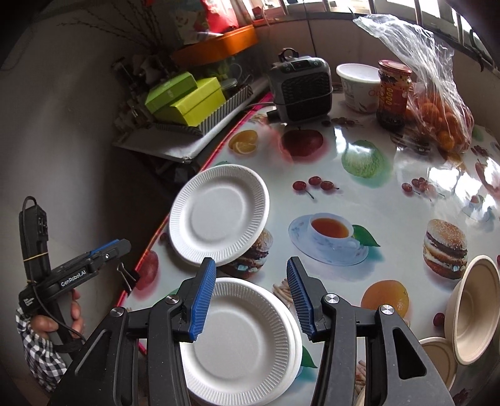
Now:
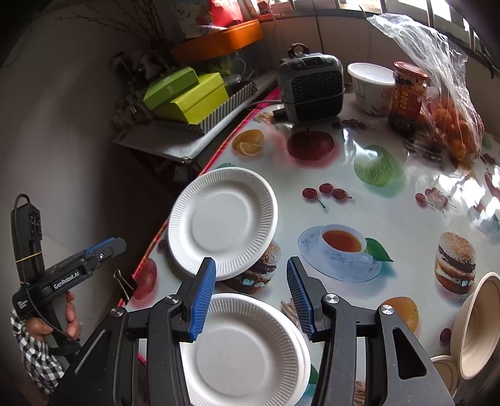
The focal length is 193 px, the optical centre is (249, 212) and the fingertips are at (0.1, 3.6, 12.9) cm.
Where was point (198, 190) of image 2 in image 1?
[197, 186]
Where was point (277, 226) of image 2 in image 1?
[269, 216]
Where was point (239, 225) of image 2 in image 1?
[234, 217]
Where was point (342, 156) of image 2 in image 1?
[332, 152]
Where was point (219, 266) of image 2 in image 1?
[216, 255]
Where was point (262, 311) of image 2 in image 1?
[255, 294]
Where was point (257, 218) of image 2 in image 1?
[250, 209]
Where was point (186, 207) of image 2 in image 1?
[186, 202]
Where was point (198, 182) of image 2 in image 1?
[197, 179]
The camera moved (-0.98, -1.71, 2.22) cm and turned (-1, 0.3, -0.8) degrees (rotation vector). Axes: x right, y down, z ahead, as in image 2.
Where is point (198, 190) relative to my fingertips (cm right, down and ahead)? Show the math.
Match in image 1: (197, 186)
Lens distortion: small
With the camera's turn undone = (197, 186) rotated by (1, -0.3, 0.8) degrees = (196, 182)
Parallax in y = 182 - 190 = -8 px, too small to triangulate
Estimated depth ≈ 31.0 cm
Right of the camera ≈ -8.5 cm
Down from the camera ≈ -3.5 cm
From the fingertips = (right, down, depth) - fingertips = (-8.5, -3.5, 31.0) - (0.1, 3.6, 12.9) = (-8.6, -7.1, 18.1) cm
Would the fingertips close on that exact spot? no
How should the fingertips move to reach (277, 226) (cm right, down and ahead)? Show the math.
Match in image 1: (269, 216)
Lens distortion: small
With the camera's turn undone = (269, 216) rotated by (1, -0.3, 0.8) degrees = (268, 213)
Parallax in y = 213 - 226 = -13 px
Pixels from centre = 213 - 212 = 1 px
Depth = (focal length · move down - pixels from centre · move ahead) / parallax = (193 · (-1.71) - 1 · 2.22) / (-13) = (-330.03 - 2.22) / (-13) = -332.25 / (-13) = 25.6 cm
Right of the camera ≈ 3.8 cm
Down from the camera ≈ 2.0 cm
From the fingertips = (right, down, depth) - fingertips = (3.8, 2.0, 25.6) - (0.1, 3.6, 12.9) = (3.7, -1.6, 12.7) cm
Would the fingertips close on that exact spot? no
